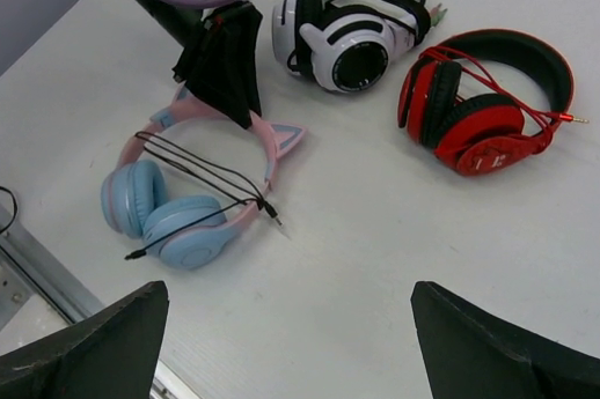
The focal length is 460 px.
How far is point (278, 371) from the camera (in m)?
0.45
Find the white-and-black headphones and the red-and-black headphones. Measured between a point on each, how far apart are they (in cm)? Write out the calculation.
White-and-black headphones: at (341, 47), depth ≈ 47.8 cm
Red-and-black headphones: at (475, 134), depth ≈ 42.1 cm
Gap across the image ≈ 15.6 cm
Depth gap = 47.8 - 42.1 = 5.7 cm
Distance = sqrt(gap across the image^2 + depth gap^2) = sqrt(15.6^2 + 5.7^2) = 16.6 cm
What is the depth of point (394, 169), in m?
0.50
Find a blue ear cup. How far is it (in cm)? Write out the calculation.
Location: (132, 190)
Edge pixels: (110, 226), (154, 163)
Size in the image = sqrt((154 - 110)^2 + (226 - 163)^2) = 77 px
True size ≈ 8.0 cm
Distance from the camera = focal length * true size / size in the image = 460 * 8.0 / 77 = 47.8 cm
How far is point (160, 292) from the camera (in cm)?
14.5
